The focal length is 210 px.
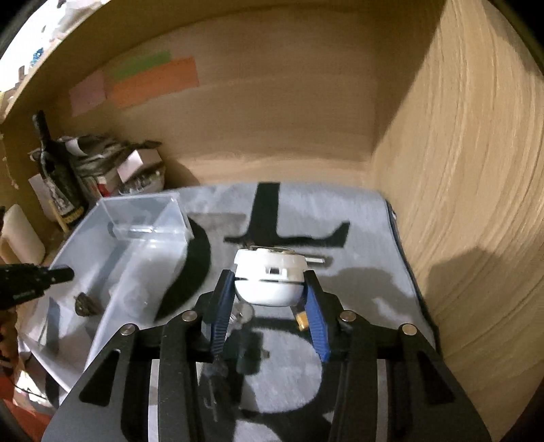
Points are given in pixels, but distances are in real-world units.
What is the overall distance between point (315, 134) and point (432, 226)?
0.25m

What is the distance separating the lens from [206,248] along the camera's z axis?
27.5cm

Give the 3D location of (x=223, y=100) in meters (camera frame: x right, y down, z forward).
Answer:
(-0.076, -0.221, 0.318)

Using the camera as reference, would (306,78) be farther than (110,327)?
Yes

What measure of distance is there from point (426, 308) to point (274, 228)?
0.22m

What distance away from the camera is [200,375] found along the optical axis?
15.0 centimetres

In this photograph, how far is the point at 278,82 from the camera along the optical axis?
28.8cm

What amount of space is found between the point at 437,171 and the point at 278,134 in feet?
0.89

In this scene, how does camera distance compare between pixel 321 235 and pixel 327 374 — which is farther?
pixel 321 235

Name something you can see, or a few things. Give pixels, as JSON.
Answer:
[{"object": "clear plastic bin", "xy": [112, 258]}]

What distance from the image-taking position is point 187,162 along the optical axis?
0.40 m

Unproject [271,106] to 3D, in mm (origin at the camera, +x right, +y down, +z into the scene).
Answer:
(8, -204, 319)

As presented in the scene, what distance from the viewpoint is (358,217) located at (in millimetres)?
284

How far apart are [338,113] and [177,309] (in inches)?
14.81

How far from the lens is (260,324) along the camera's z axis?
19.1 cm

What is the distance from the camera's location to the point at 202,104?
32.4cm

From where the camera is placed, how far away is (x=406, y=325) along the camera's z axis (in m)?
0.06

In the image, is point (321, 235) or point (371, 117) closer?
point (321, 235)
